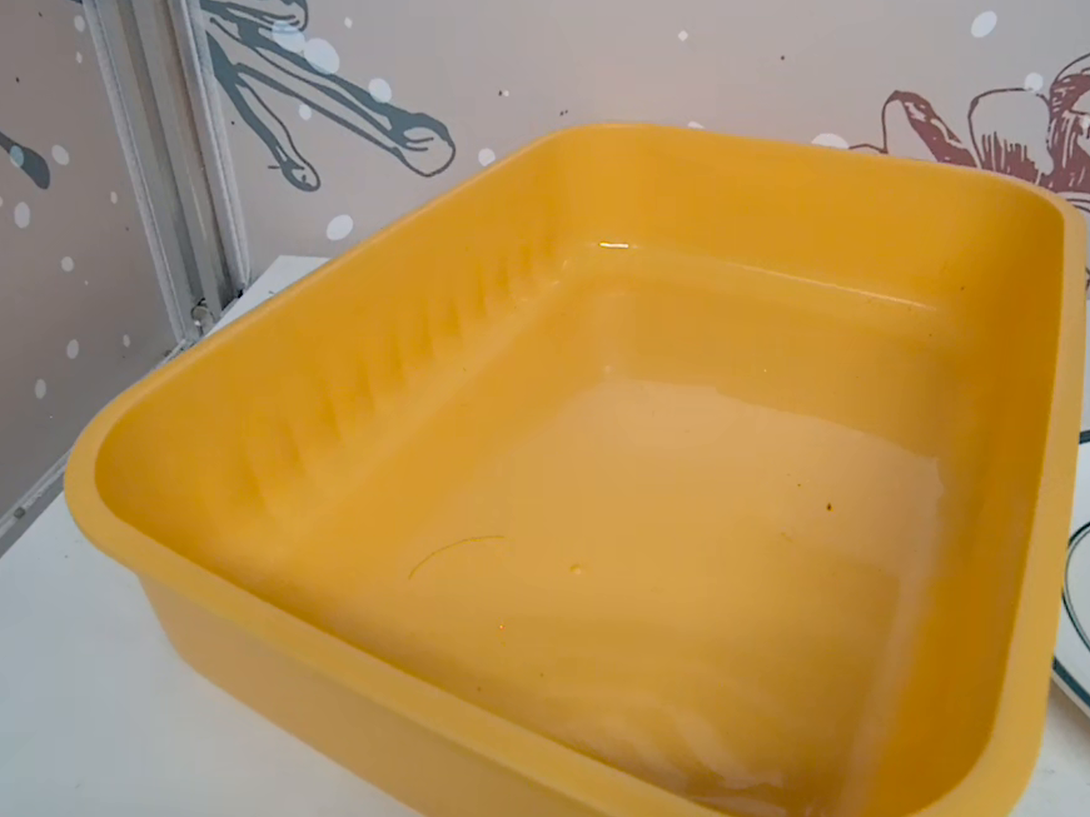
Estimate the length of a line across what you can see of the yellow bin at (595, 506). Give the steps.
Physical size ≈ 24.1 cm
Edges: (67, 469), (1057, 594)
Size in the image = √((1057 − 67)² + (594 − 469)²) = 998 px
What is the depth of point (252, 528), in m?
0.29
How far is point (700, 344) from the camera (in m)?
0.40
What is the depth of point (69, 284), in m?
0.43
